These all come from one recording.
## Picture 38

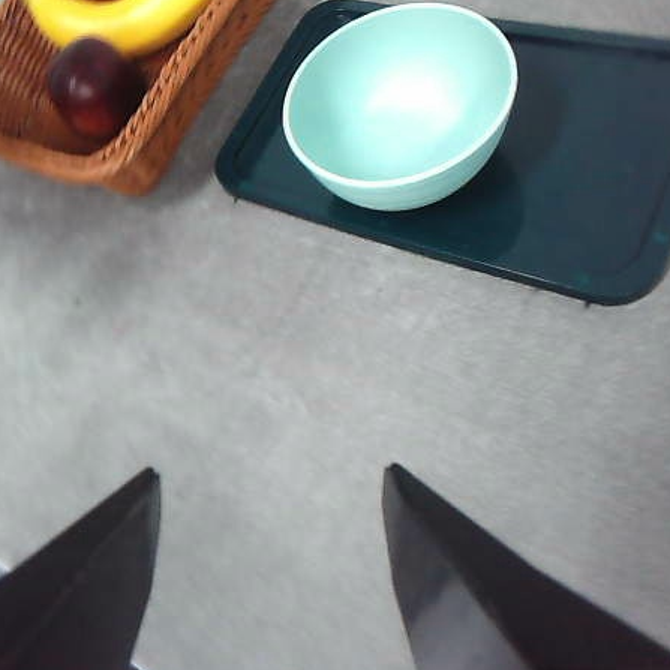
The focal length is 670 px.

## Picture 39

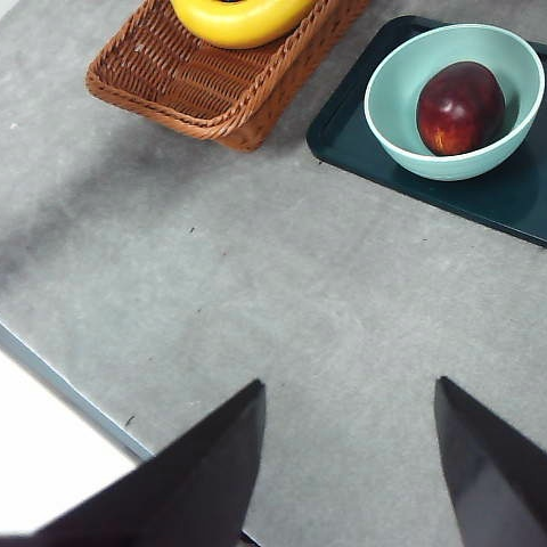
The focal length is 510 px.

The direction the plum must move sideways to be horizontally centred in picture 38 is right.
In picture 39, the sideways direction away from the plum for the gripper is left.
